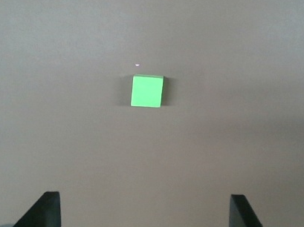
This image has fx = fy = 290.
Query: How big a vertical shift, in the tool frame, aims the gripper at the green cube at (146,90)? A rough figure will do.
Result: Up by 0.05 meters
